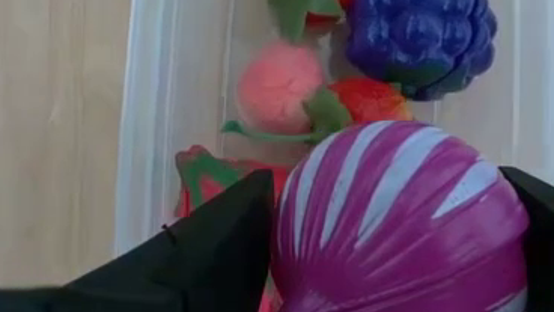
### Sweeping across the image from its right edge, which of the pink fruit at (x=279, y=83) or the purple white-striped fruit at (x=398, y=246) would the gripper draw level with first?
the purple white-striped fruit

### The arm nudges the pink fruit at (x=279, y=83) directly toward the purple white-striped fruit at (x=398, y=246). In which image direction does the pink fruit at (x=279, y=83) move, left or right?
right

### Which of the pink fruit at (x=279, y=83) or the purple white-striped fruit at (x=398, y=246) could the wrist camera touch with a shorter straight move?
the purple white-striped fruit

